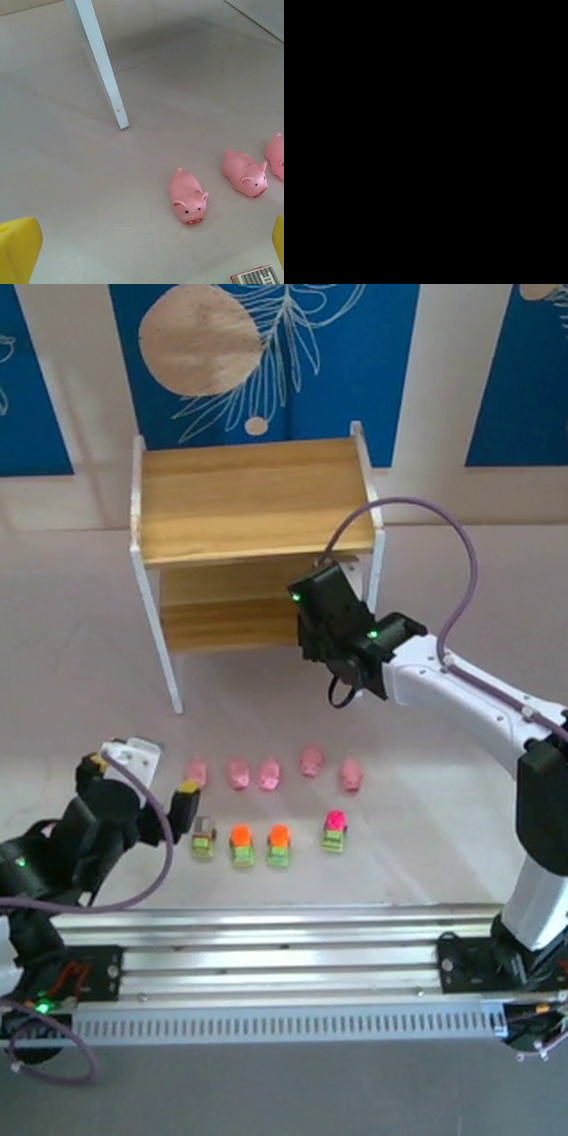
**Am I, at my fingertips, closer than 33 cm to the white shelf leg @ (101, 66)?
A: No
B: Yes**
B

